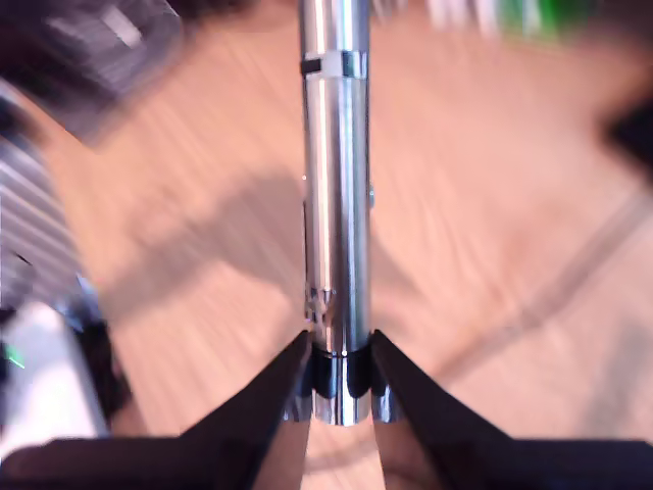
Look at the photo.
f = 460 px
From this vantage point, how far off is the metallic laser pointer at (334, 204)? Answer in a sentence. The metallic laser pointer at (334, 204) has a depth from the camera of 4.4 in.
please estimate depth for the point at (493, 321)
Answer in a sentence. Relative to the camera, the point at (493, 321) sits at a depth of 13.4 in.
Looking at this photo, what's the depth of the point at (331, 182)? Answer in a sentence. From the viewpoint of this photo, the point at (331, 182) is 4.4 in away.
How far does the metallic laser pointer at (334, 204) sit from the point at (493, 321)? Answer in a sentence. Going straight from the point at (493, 321) to the metallic laser pointer at (334, 204) covers 10.4 in.
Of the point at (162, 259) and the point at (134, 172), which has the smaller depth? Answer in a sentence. Of the point at (162, 259) and the point at (134, 172), the lower depth value goes to the point at (162, 259).
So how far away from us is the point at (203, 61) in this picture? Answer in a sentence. Seen from the camera, the point at (203, 61) lies at a depth of 23.4 in.
